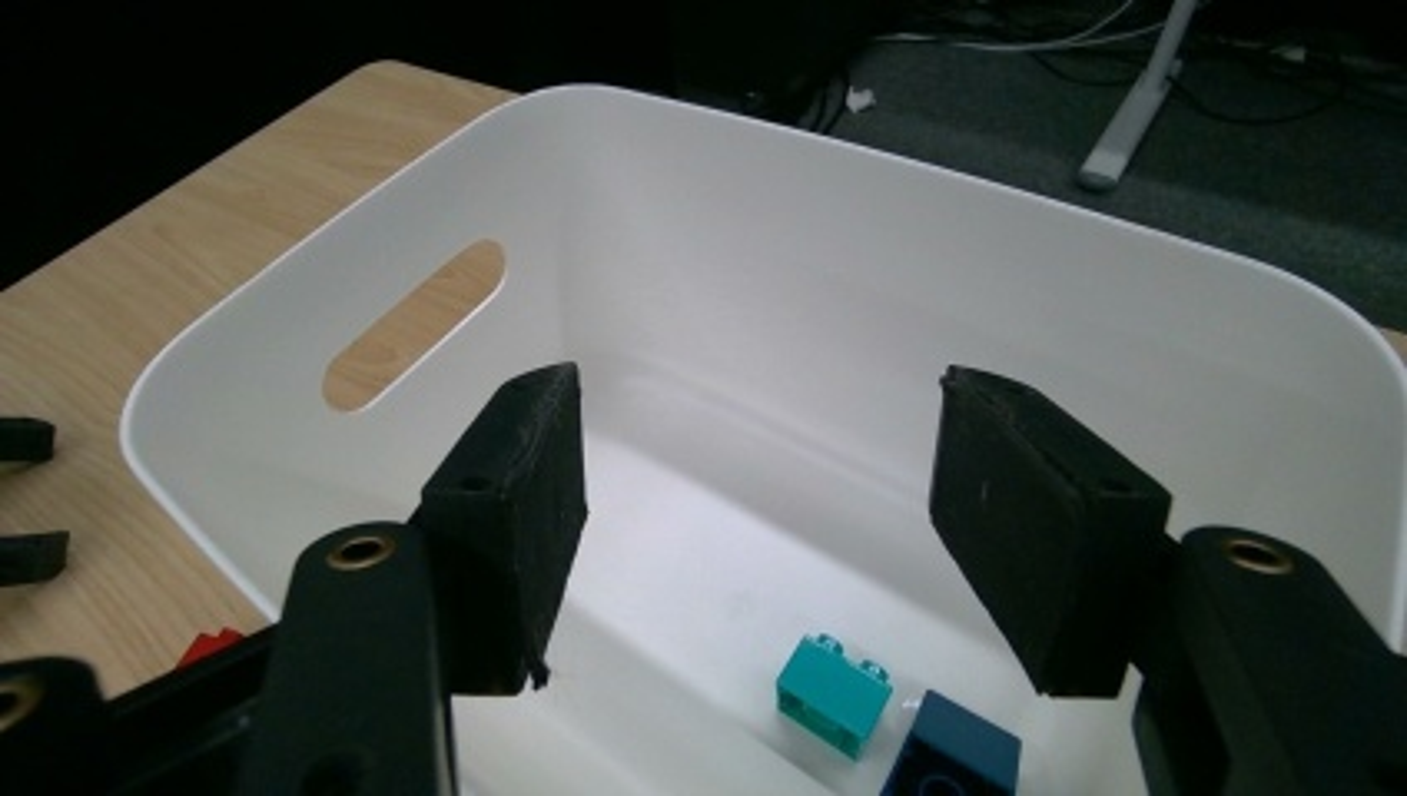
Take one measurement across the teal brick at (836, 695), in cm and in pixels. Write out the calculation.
True span ≈ 3.3 cm
Opposite edges: (784, 665), (879, 720)
Span in the image = √((879 − 784)² + (720 − 665)²) = 110 px
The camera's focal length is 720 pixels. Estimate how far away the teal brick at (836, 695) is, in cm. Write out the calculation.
Distance from the camera = focal length × true span / span in the image = 720 × 3.3 / 110 = 21.6 cm
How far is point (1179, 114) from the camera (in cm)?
157.9
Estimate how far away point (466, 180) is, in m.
0.25
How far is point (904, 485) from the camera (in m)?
0.29
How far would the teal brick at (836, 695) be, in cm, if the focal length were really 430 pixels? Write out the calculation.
Distance from the camera = focal length × true span / span in the image = 430 × 3.3 / 110 = 12.9 cm
